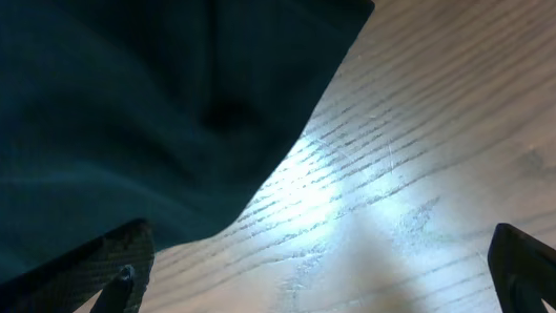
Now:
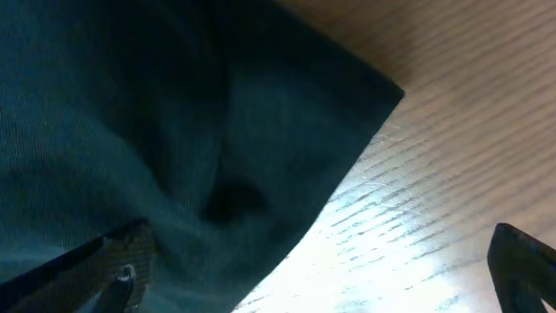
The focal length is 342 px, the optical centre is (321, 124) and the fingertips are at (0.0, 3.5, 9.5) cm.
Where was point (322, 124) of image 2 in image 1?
[302, 38]
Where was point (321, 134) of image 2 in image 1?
[302, 52]
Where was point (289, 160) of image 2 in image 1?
[275, 77]
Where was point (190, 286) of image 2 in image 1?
[199, 191]
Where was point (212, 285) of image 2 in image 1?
[218, 187]
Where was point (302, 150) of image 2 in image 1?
[285, 67]
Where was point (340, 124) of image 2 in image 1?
[318, 41]
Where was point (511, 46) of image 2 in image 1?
out of view
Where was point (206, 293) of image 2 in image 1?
[214, 196]
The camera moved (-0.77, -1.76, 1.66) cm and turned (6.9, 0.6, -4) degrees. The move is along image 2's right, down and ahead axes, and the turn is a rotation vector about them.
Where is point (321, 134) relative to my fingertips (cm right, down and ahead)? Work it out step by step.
Match in image 1: (302, 52)
Lens distortion: small
Without the rotation = (302, 52) rotated by (-6.9, -0.6, 4) degrees = (302, 93)
Disparity in y = 93 - 134 = -41 px
Pixels from centre = 93 - 124 = -31 px
Depth = (focal length * move down - pixels from centre * move ahead) / disparity = (342 * (-1.76) - (-31) * 1.66) / (-41) = (-601.92 - (-51.46)) / (-41) = -550.46 / (-41) = 13.4 cm
Right of the camera = (x - centre x) * depth / focal length = (321 - 321) * 13.4 / 342 = 0.0 cm
Down from the camera = (y - centre y) * depth / focal length = (134 - 124) * 13.4 / 342 = 0.4 cm
From the fingertips = (right, down, depth) - fingertips = (0.0, 0.4, 13.4) - (0.0, 3.5, 9.5) = (0.0, -3.1, 3.9) cm
Between the fingers? no
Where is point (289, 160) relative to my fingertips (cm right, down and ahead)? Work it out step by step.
Match in image 1: (275, 77)
Lens distortion: small
Without the rotation = (275, 77) rotated by (-6.9, -0.6, 4) degrees = (274, 115)
Disparity in y = 115 - 160 = -45 px
Pixels from centre = 115 - 124 = -9 px
Depth = (focal length * move down - pixels from centre * move ahead) / disparity = (342 * (-1.76) - (-9) * 1.66) / (-45) = (-601.92 - (-14.94)) / (-45) = -586.98 / (-45) = 13.0 cm
Right of the camera = (x - centre x) * depth / focal length = (289 - 321) * 13.0 / 342 = -1.2 cm
Down from the camera = (y - centre y) * depth / focal length = (160 - 124) * 13.0 / 342 = 1.4 cm
From the fingertips = (right, down, depth) - fingertips = (-1.2, 1.4, 13.0) - (0.0, 3.5, 9.5) = (-1.2, -2.1, 3.5) cm
Between the fingers? no
